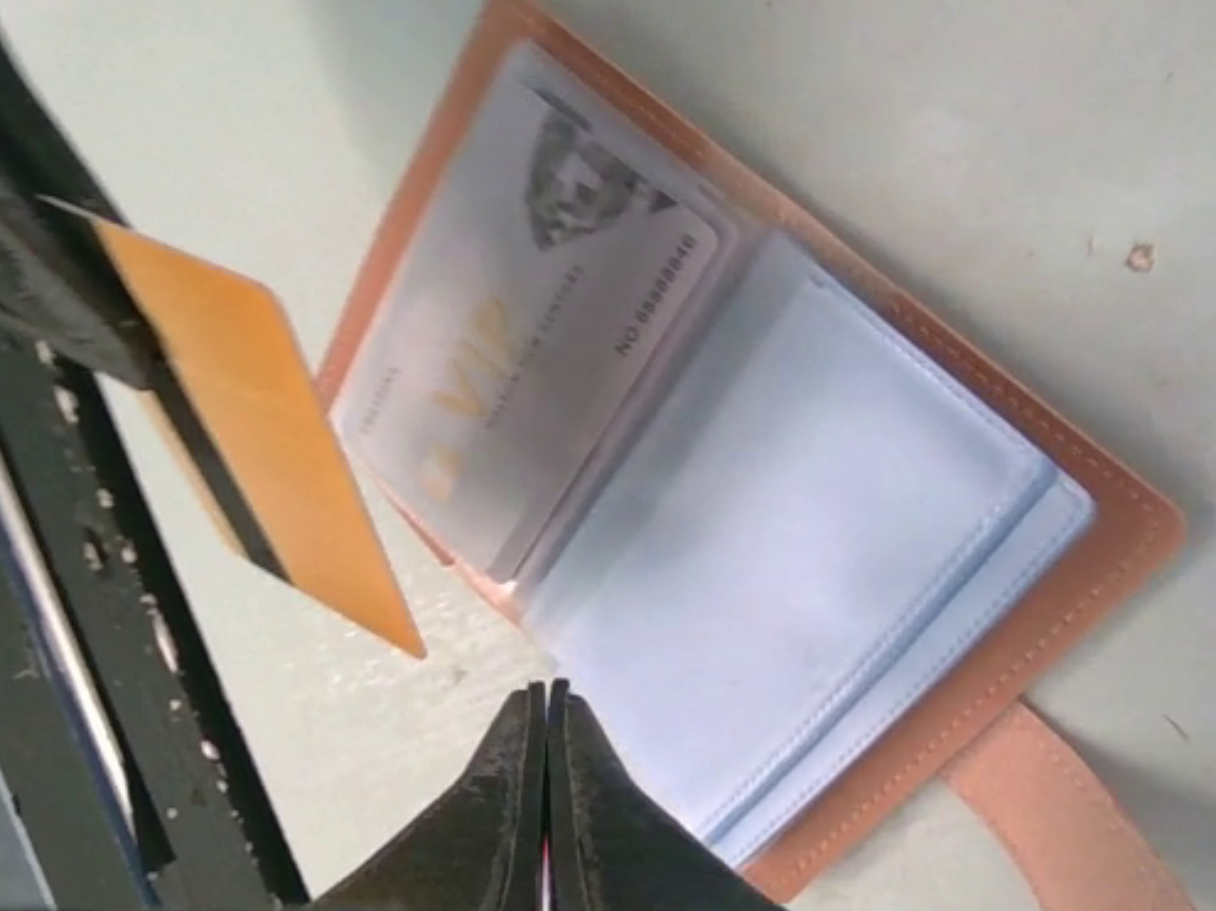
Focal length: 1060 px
camera depth of the white VIP card: 20.6 cm.
physical length of the white VIP card: 9.0 cm.
